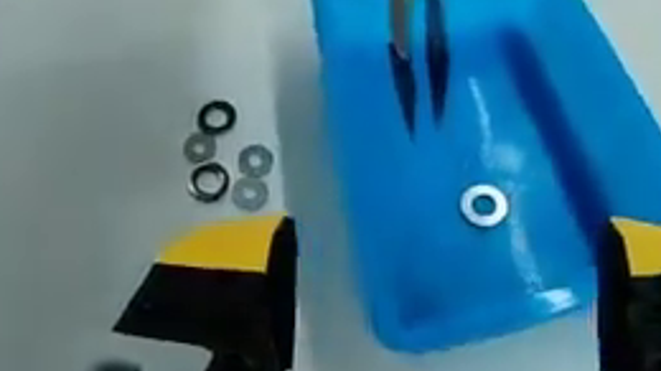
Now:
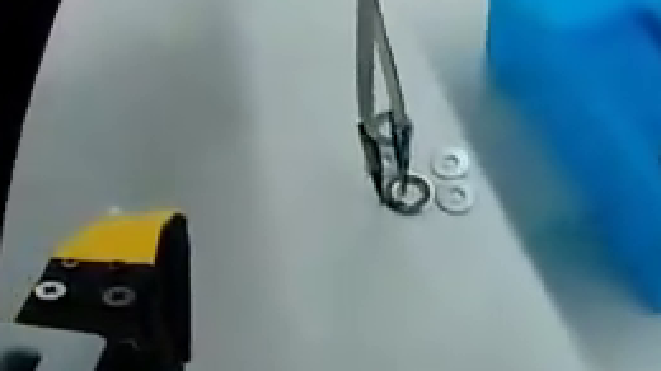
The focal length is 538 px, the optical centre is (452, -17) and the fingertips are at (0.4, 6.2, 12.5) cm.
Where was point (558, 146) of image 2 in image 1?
[348, 168]
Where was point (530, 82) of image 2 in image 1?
[335, 100]
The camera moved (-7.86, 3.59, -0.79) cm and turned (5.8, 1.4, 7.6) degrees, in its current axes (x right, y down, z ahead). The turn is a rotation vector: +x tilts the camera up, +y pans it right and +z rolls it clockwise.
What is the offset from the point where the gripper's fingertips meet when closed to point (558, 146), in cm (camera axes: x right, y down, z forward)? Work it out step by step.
In image 1: (348, 168)
Lens distortion: small
Without the rotation = (348, 168) rotated by (-5.8, -1.4, -7.6) degrees = (360, 246)
Disparity in x = 360 − 558 = -198 px
Pixels from centre = 360 − 452 = -92 px
Depth = (focal length × move right − pixels from centre × move ahead) ÷ disparity = (538 × (-7.86) − (-92) × (-0.79)) ÷ (-198) = (-4228.68 − 72.68) ÷ (-198) = -4301.36 ÷ (-198) = 21.7 cm
Right of the camera ≈ 4.5 cm
Down from the camera ≈ 6.9 cm
Offset = (right, down, depth) − fingertips = (4.5, 6.9, 21.7) − (0.4, 6.2, 12.5) = (4.1, 0.7, 9.2) cm
Between the fingers? no
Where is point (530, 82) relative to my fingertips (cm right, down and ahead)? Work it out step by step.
In image 1: (335, 100)
Lens distortion: small
Without the rotation = (335, 100) rotated by (-5.8, -1.4, -7.6) degrees = (338, 175)
Disparity in x = 338 − 530 = -192 px
Pixels from centre = 338 − 452 = -114 px
Depth = (focal length × move right − pixels from centre × move ahead) ÷ disparity = (538 × (-7.86) − (-114) × (-0.79)) ÷ (-192) = (-4228.68 − 90.06) ÷ (-192) = -4318.74 ÷ (-192) = 22.5 cm
Right of the camera = (x − centre x) × depth ÷ focal length = (530 − 452) × 22.5 ÷ 538 = 3.3 cm
Down from the camera = (y − centre y) × depth ÷ focal length = (82 − (-17)) × 22.5 ÷ 538 = 4.1 cm
Offset = (right, down, depth) − fingertips = (3.3, 4.1, 22.5) − (0.4, 6.2, 12.5) = (2.9, -2.1, 10.0) cm
Between the fingers? no
